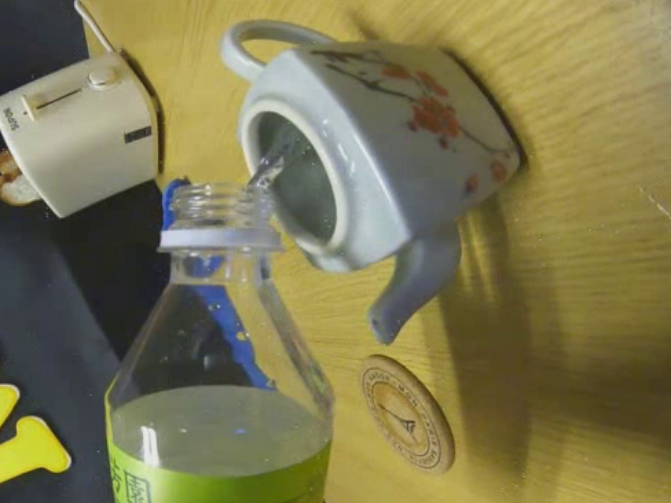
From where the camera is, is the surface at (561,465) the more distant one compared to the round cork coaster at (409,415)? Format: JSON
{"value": false}
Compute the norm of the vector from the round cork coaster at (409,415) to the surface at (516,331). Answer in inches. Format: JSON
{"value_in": 5.6}
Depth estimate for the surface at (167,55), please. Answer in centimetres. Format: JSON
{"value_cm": 32.0}
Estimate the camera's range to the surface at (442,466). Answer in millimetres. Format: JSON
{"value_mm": 268}
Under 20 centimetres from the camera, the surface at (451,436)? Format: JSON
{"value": false}
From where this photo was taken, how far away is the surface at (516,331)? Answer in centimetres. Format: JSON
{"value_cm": 17.4}
